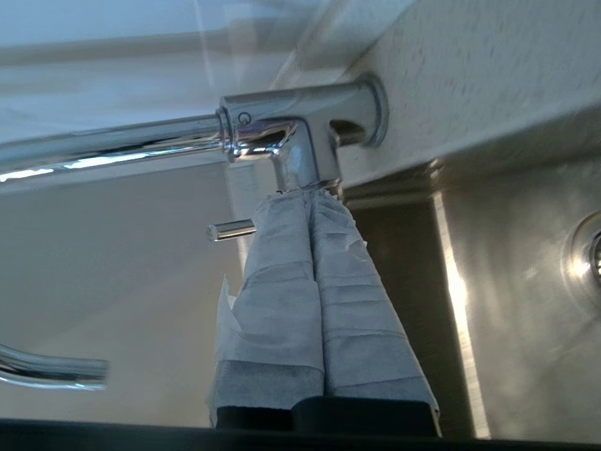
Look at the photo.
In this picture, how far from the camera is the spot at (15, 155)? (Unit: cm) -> 22.2
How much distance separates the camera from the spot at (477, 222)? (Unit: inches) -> 21.5
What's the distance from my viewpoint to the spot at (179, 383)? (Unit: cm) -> 65.7
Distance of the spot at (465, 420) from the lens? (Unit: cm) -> 60.9
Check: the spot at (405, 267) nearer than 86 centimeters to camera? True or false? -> true
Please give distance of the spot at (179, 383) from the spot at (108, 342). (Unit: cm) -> 13.5
